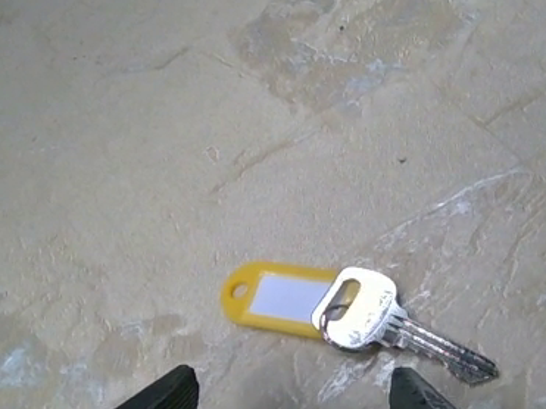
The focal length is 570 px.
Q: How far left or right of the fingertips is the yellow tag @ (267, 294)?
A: Left by 1 centimeter
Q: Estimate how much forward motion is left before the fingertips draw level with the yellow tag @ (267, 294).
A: Roughly 4 centimeters
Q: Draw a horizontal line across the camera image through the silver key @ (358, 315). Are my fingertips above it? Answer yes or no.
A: No
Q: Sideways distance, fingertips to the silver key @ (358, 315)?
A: Right by 2 centimeters
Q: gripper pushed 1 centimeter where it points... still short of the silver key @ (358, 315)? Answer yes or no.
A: Yes
